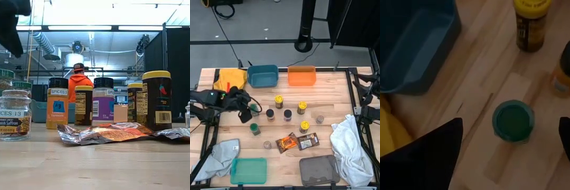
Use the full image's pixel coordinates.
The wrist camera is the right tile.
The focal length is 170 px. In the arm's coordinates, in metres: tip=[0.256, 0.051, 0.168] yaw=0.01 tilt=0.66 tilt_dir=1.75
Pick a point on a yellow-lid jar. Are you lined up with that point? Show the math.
Yellow-lid jar: at (530, 21)
Spot straight below the gripper: (516, 135)
Error right in the picture ≈ 0.023 m
Error up in the picture ≈ 0.147 m
Picture right, in the arm's axes = (cos(yaw), sin(yaw)) = (cos(0.01), sin(0.01)) = (1.000, 0.010)
Picture up, in the arm's axes = (-sin(yaw), cos(yaw)) = (-0.010, 1.000)
Move = error right × picture right + error up × picture up = 0.023 × (1.000, 0.010) + 0.147 × (-0.010, 1.000) = (0.022, 0.147) m
New position = tip + move = (0.256, 0.051) + (0.022, 0.147) = (0.278, 0.198) m
Distance to move = √(0.022² + 0.147²) = 0.149 m
Lined up (within 0.02 m)? 0.149 ≥ 0.02, so no
